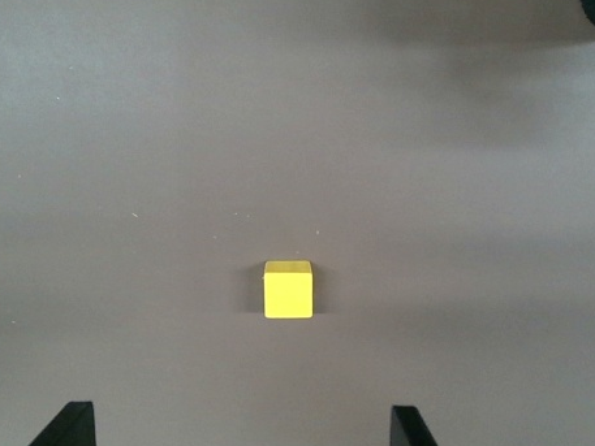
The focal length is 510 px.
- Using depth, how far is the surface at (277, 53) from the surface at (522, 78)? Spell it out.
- Ten inches
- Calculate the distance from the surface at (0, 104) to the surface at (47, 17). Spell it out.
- Four inches
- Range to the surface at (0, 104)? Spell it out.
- Twenty inches
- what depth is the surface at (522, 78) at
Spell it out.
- Twenty-one inches
